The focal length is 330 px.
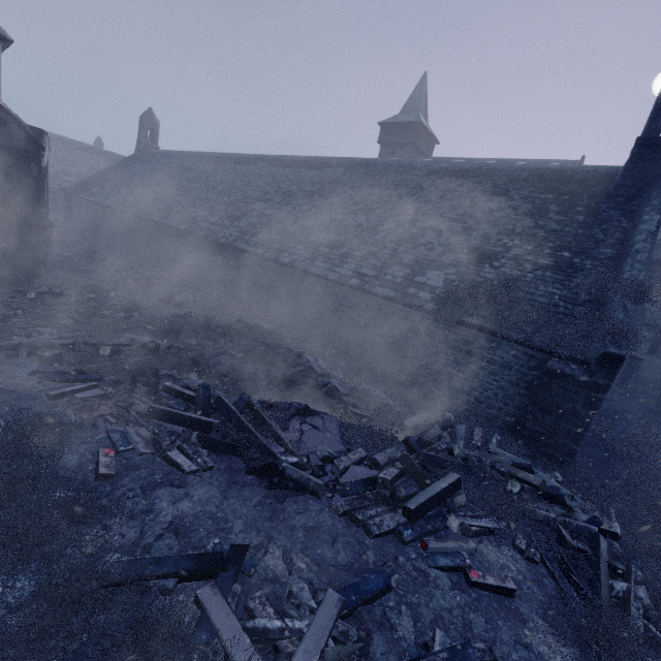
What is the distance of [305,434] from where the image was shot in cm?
678

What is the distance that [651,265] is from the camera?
1803 centimetres

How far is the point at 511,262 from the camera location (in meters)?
10.4

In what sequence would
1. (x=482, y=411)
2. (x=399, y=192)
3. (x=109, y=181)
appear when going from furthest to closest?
(x=109, y=181) → (x=399, y=192) → (x=482, y=411)

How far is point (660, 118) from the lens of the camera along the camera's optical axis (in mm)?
10820

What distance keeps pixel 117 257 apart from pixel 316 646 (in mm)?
23480

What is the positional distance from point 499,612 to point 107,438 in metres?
6.43

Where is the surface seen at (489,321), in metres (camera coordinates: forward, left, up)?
(9.14, -4.38, 0.24)

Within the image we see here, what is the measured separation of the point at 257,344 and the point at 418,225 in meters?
7.91

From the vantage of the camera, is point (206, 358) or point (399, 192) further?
point (399, 192)

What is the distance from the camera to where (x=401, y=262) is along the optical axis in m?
11.8

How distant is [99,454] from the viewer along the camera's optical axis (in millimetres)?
5156

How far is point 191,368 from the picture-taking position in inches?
312

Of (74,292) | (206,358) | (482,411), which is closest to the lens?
(206,358)

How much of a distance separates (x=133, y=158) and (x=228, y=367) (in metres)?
36.9

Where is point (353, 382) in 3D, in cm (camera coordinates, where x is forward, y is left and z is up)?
(1011, -71, -160)

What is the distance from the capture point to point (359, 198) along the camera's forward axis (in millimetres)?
15781

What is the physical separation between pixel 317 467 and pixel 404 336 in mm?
5923

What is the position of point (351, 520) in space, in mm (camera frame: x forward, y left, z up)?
(5207, -334, -2986)

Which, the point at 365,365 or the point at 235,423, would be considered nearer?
the point at 235,423

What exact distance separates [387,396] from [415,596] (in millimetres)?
5759

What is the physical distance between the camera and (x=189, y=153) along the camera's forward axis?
3030 centimetres

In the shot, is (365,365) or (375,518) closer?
(375,518)
